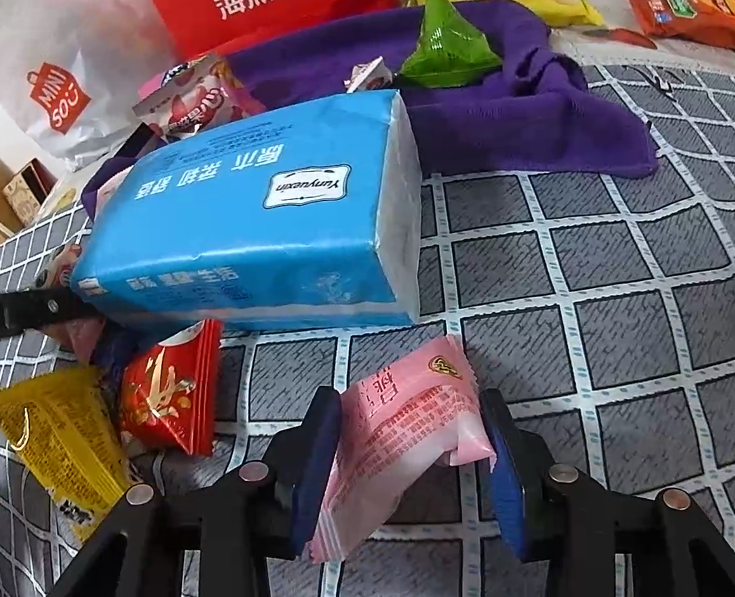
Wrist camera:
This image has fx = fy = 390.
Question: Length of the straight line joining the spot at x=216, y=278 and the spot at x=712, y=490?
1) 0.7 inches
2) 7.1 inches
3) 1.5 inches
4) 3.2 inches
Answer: 2

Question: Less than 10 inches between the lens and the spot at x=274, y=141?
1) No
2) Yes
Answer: 2

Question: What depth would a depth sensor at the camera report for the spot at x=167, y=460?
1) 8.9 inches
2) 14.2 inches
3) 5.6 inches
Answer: 3

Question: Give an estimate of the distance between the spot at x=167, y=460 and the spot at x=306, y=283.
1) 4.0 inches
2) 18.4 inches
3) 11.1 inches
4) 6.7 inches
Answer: 1

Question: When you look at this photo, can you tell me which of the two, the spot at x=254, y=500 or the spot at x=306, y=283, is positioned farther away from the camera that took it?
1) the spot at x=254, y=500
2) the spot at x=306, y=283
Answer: 2

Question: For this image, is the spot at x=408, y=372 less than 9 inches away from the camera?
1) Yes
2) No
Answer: 1

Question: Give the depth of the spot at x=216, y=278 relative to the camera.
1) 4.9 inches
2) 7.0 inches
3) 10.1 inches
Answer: 1

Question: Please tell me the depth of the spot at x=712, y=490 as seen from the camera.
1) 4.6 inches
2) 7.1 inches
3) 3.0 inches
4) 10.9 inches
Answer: 3

